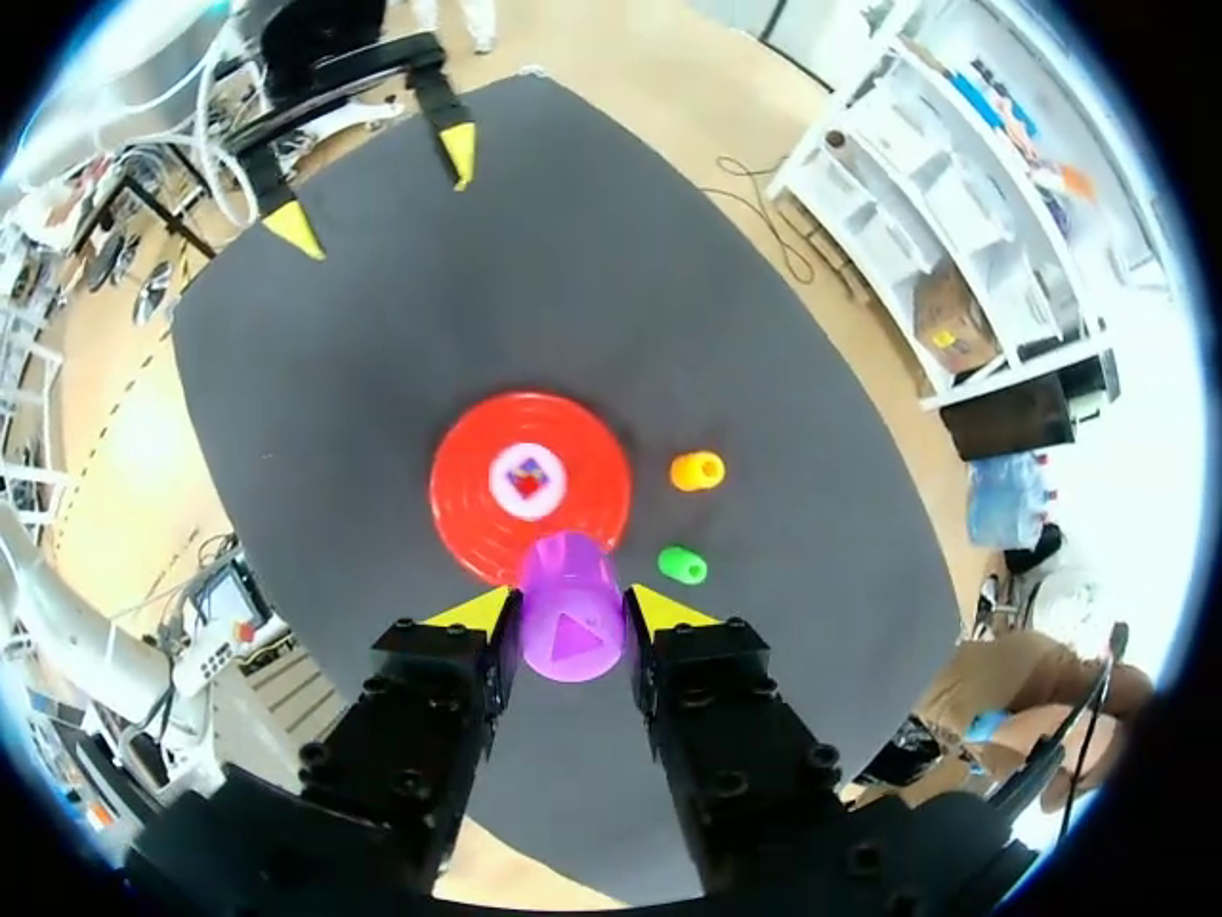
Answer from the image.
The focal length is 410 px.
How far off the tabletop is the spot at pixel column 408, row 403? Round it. 0 cm
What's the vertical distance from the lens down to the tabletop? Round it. 36 cm
